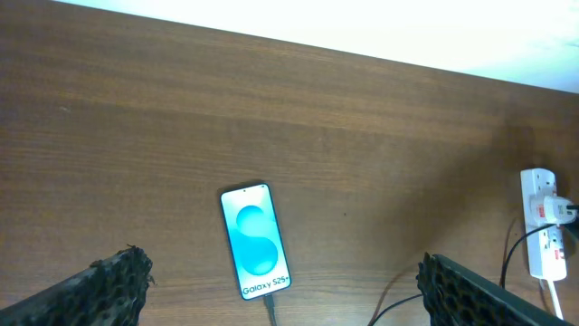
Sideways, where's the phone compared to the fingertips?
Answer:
Left: 4.5 centimetres.
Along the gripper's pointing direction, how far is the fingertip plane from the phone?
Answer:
25.3 centimetres.
